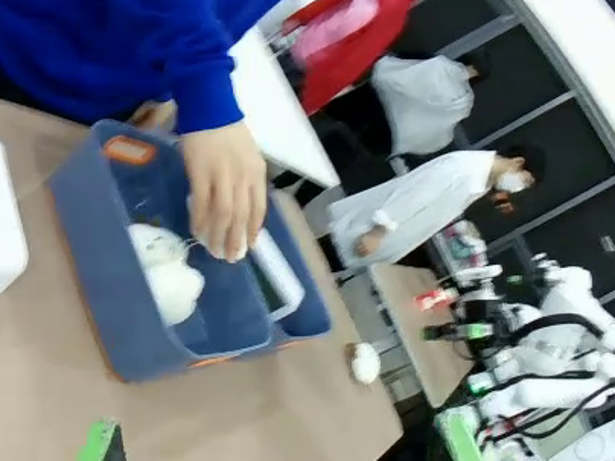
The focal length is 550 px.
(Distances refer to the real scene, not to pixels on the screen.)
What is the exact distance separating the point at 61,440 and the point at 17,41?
50.1cm

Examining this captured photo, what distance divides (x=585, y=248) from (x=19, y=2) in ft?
12.710

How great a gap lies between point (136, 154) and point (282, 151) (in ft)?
2.690

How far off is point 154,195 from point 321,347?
434 millimetres

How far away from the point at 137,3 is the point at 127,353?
1.194ft

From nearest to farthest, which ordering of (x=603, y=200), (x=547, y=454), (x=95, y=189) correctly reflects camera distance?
(x=95, y=189)
(x=547, y=454)
(x=603, y=200)

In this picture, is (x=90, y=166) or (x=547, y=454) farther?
(x=547, y=454)

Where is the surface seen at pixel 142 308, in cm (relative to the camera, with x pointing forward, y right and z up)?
(48.5, -15.1, -7.0)

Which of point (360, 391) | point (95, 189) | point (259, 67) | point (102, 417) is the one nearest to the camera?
point (102, 417)

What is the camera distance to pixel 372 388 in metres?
1.091

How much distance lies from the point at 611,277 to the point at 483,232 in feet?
3.356

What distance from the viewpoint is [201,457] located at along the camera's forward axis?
55.7 centimetres

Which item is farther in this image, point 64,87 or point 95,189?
point 64,87

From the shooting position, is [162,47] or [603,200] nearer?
[162,47]

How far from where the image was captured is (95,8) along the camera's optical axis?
0.600 m

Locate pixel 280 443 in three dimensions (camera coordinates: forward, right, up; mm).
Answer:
(704, -34, -286)

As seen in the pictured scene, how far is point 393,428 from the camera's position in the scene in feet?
3.551

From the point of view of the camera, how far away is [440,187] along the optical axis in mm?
2160

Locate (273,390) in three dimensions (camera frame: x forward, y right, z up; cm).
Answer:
(76.2, -4.8, -22.7)

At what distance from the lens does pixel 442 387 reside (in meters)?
2.065

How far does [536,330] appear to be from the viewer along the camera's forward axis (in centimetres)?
95.4

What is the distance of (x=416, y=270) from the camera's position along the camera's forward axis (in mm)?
2631

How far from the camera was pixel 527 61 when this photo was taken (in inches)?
143.57
